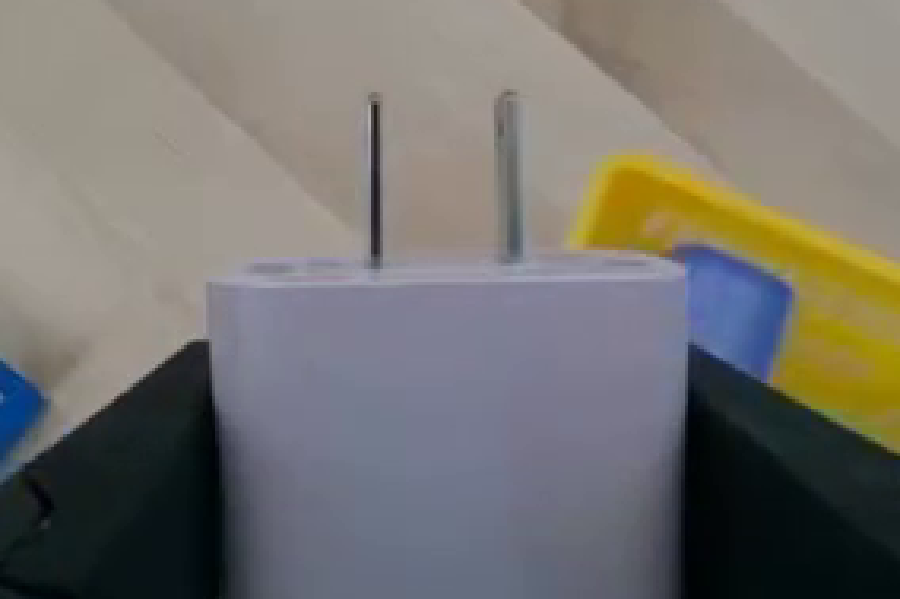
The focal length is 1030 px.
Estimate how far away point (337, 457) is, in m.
0.085
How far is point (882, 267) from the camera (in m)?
0.246
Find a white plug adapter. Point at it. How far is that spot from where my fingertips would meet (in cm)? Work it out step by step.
Where the fingertips would meet: pixel (450, 385), depth: about 10.9 cm
White plug adapter: pixel (451, 394), depth: about 8.4 cm
Ahead = object depth - fingertip depth = 8.4 - 10.9 = -2.5 cm
Right of the fingertips: about -0.2 cm
Down from the fingertips: about -0.3 cm
Distance = sqrt(ahead^2 + right^2 + down^2) = sqrt((-2.5)^2 + (-0.2)^2 + (-0.3)^2) = 2.5 cm
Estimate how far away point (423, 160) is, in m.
0.303
